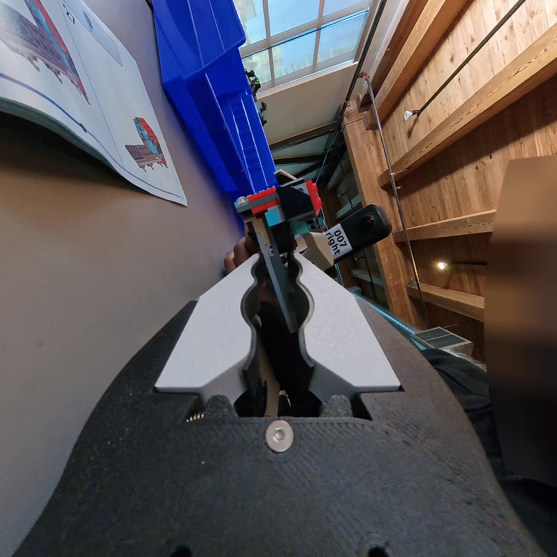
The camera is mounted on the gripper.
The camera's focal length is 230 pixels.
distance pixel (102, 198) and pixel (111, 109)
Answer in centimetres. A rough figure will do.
Approx. 7 cm
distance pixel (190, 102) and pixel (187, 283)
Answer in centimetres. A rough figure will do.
Approx. 23 cm
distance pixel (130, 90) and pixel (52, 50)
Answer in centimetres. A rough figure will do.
Approx. 11 cm
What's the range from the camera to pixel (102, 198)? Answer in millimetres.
Approx. 120 mm
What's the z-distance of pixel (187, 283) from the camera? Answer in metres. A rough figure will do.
Approx. 0.18 m
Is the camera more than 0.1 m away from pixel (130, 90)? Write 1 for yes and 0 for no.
1
